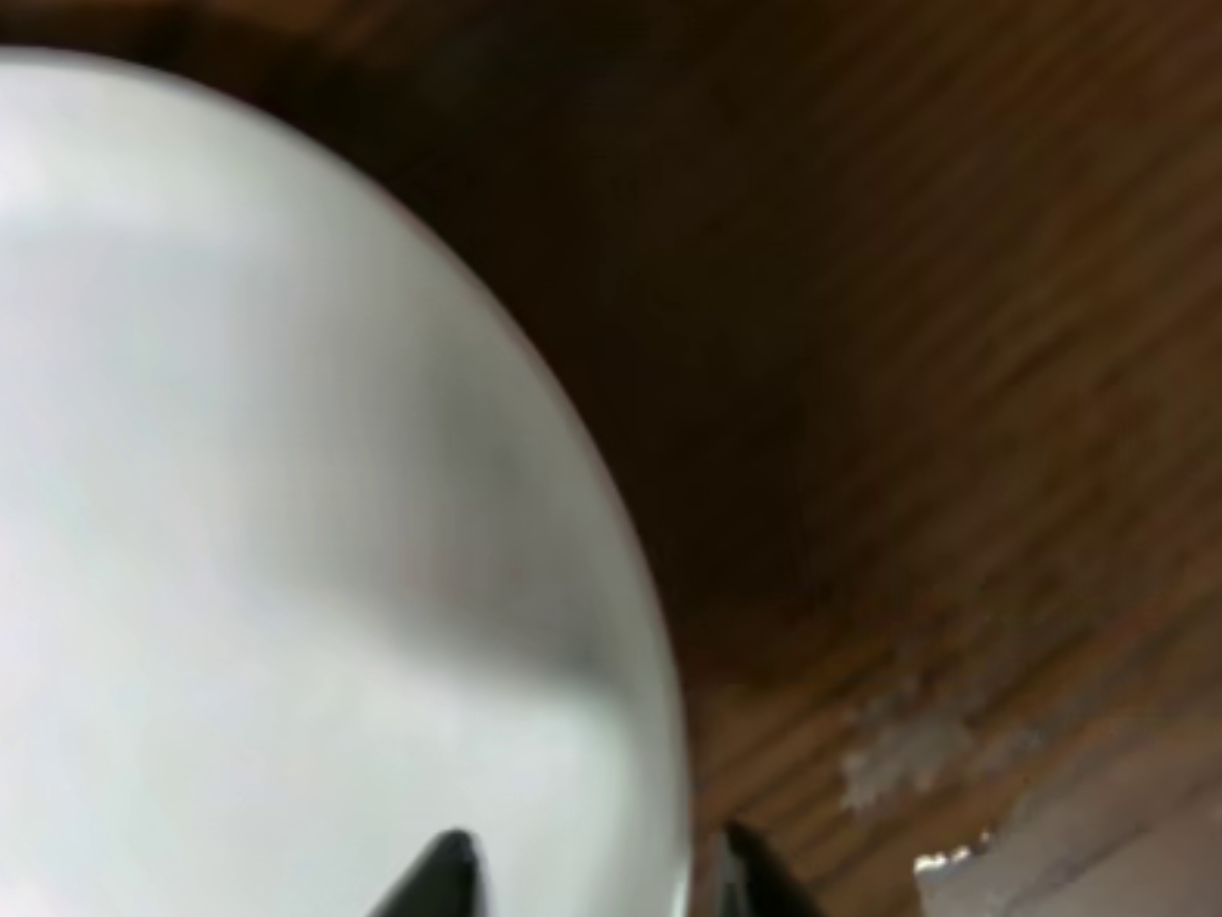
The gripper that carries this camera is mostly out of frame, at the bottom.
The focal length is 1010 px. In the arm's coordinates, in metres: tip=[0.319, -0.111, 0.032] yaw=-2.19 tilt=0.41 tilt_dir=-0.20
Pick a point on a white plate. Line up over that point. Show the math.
White plate: at (129, 607)
Going straight down, the gripper lands at: (622, 806)
Gap right in the image ≈ -0.070 m
Gap up in the image ≈ 0.023 m
Image right, in the arm's axes = (cos(yaw), sin(yaw)) = (cos(-2.19), sin(-2.19)) = (-0.580, -0.814)
Image up, in the arm's axes = (-sin(yaw), cos(yaw)) = (0.814, -0.580)
Move = gap right × image right + gap up × image up = -0.070 × (-0.580, -0.814) + 0.023 × (0.814, -0.580) = (0.059, 0.044) m
Goal = tip + move = (0.319, -0.111) + (0.059, 0.044) = (0.378, -0.067) m
Distance to move = √(0.059² + 0.044²) = 0.074 m
Lined up to begin with (within 0.02 m)? 0.074 ≥ 0.02, so no
